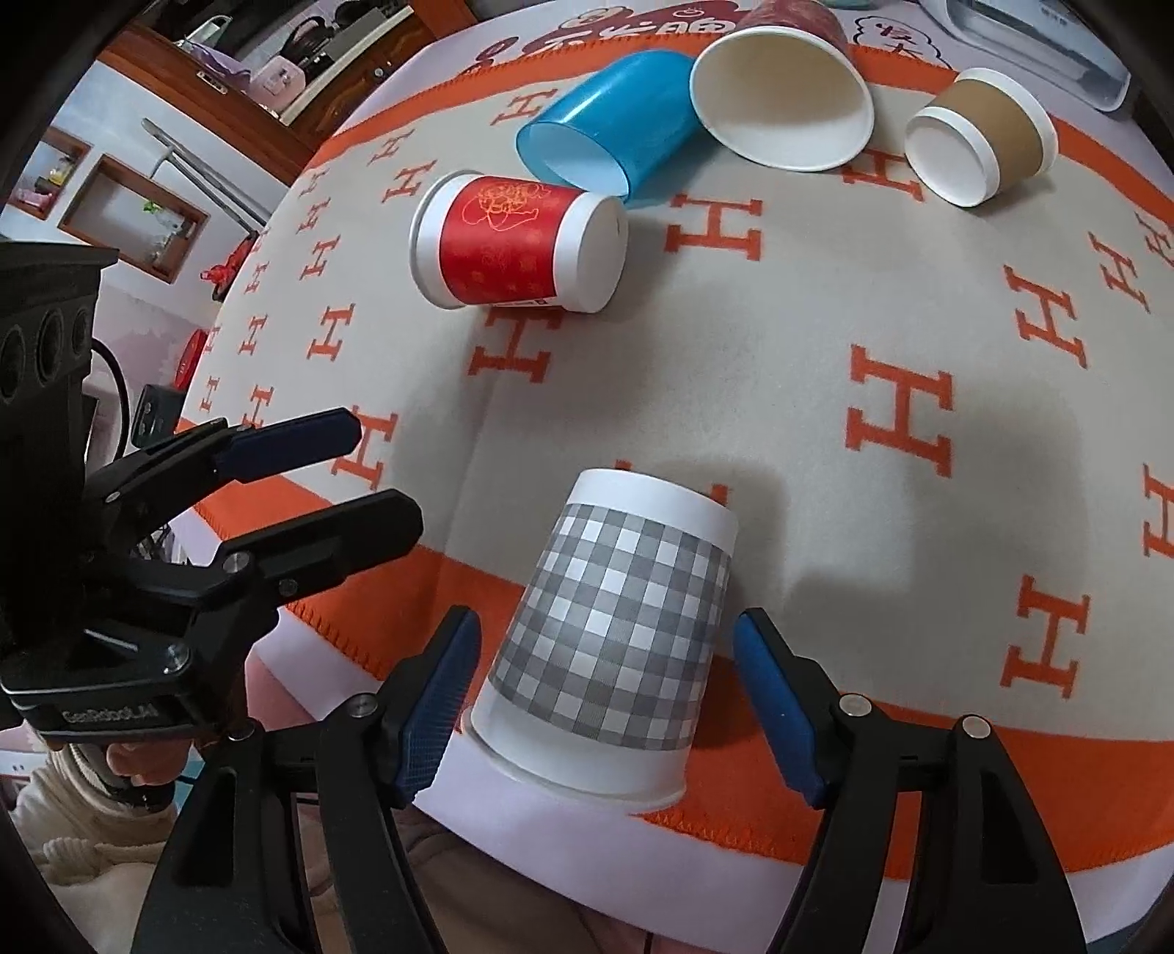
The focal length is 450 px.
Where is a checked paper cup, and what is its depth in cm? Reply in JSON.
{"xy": [588, 700], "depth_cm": 10.1}
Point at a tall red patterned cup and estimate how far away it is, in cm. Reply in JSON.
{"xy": [491, 240], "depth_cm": 15.0}
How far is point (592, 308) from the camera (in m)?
0.18
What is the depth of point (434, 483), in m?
0.21
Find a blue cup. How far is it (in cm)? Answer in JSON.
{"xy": [601, 137], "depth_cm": 14.9}
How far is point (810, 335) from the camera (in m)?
0.16
